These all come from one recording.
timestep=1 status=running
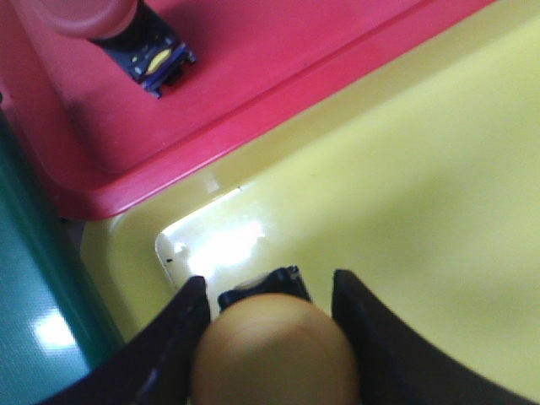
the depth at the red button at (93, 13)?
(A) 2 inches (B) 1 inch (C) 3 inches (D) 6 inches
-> (D) 6 inches
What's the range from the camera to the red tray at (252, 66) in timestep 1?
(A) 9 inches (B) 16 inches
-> (A) 9 inches
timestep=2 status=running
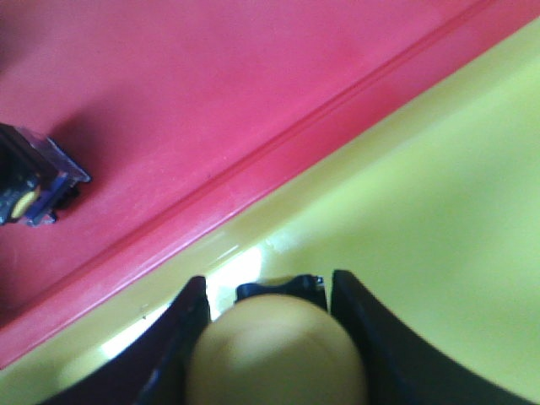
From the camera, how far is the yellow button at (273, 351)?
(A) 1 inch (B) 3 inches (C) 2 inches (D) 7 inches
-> (B) 3 inches
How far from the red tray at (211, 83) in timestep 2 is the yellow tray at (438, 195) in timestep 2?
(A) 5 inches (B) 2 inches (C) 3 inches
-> (A) 5 inches
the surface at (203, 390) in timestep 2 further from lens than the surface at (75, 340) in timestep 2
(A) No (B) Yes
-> (A) No
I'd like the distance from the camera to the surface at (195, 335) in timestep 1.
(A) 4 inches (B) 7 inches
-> (A) 4 inches
